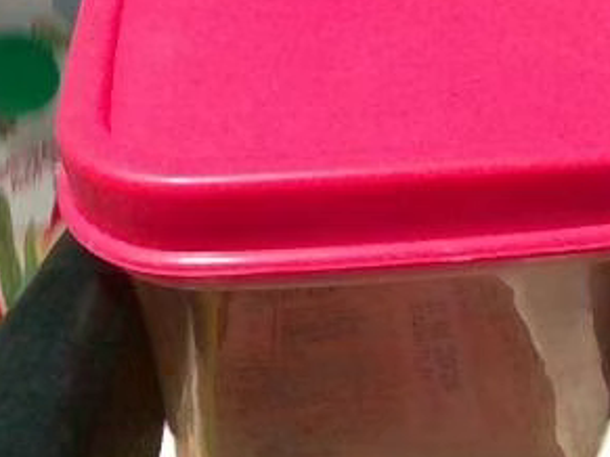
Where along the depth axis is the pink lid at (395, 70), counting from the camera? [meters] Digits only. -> 0.08
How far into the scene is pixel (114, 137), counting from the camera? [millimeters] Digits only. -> 69
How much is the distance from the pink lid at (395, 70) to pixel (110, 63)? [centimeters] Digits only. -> 3
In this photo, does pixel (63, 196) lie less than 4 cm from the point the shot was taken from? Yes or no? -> No
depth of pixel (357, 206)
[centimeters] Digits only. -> 7
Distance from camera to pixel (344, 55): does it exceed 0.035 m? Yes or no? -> Yes
